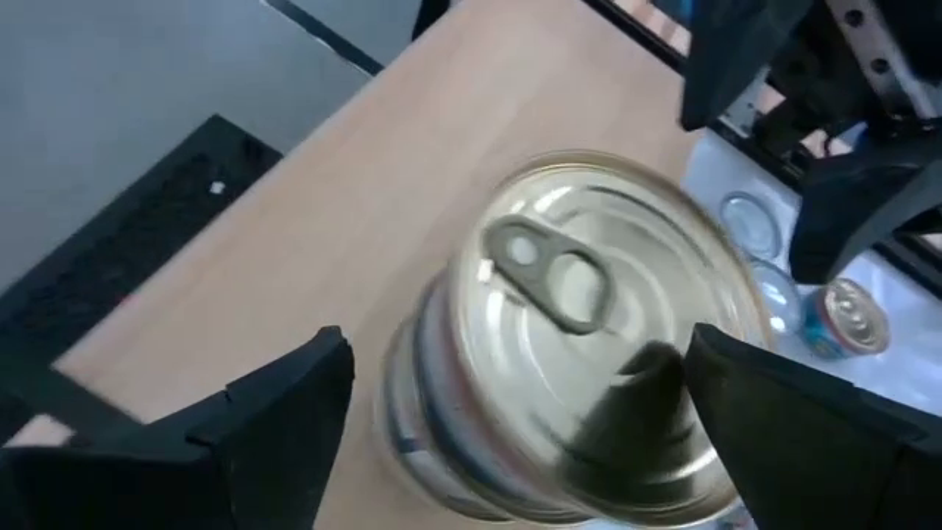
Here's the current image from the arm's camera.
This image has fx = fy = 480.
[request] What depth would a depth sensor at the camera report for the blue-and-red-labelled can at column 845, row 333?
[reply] 485 millimeters.
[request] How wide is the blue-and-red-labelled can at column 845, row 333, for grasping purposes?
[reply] 88 millimeters.
